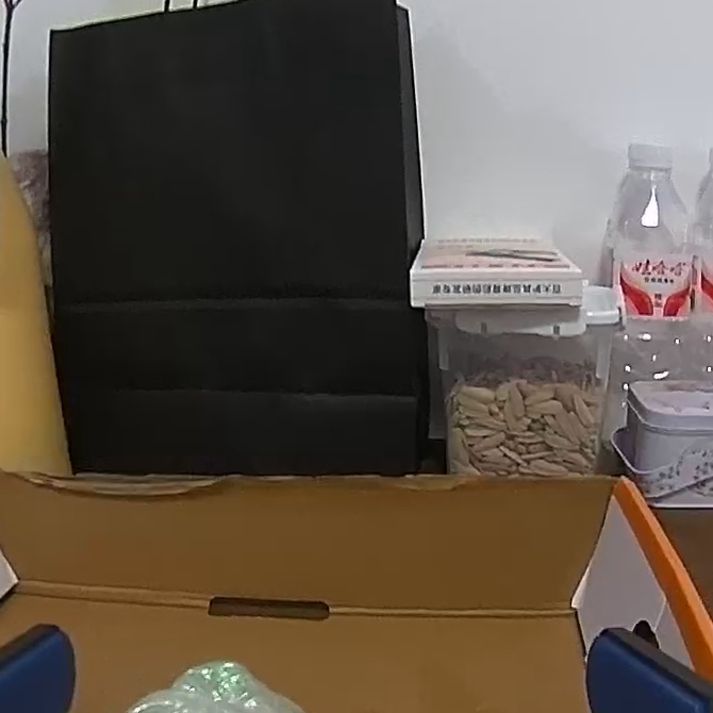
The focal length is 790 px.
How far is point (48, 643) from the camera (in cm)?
12.3
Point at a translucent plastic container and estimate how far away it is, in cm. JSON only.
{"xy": [524, 372], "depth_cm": 47.5}
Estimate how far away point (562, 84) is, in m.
0.522
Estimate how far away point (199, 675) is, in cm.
23.9
